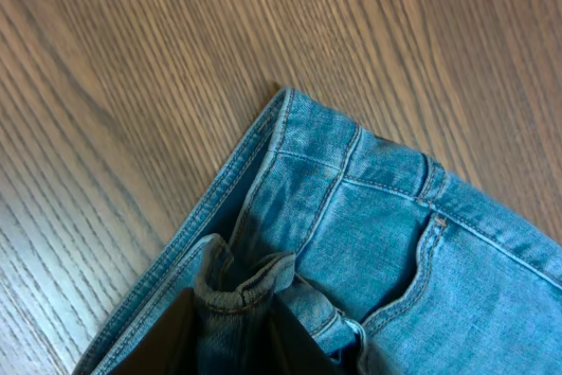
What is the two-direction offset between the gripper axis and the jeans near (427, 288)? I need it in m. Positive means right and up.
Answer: 0.105, -0.057
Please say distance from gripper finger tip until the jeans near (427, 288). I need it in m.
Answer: 0.137
